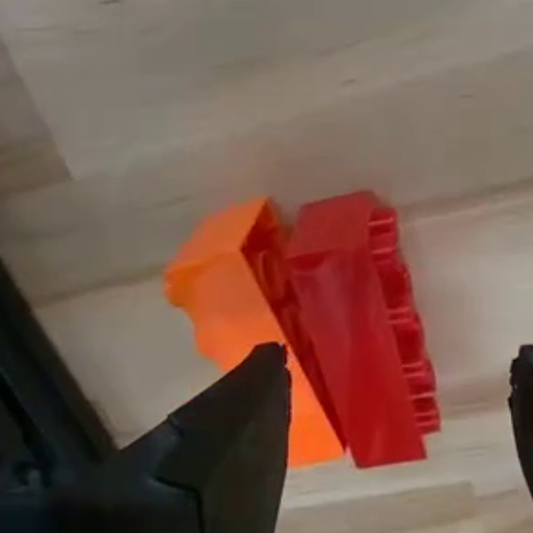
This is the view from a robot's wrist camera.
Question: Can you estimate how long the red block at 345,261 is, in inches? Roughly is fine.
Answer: around 3 inches

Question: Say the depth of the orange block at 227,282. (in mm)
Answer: Close to 130 millimetres.

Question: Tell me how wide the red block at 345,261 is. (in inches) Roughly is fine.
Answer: I'd put it at 1 inch.

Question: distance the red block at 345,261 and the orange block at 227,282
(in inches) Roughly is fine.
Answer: Roughly 1 inch in a straight line.

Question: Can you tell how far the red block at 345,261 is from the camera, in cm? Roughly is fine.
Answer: I'd say 12 centimetres.

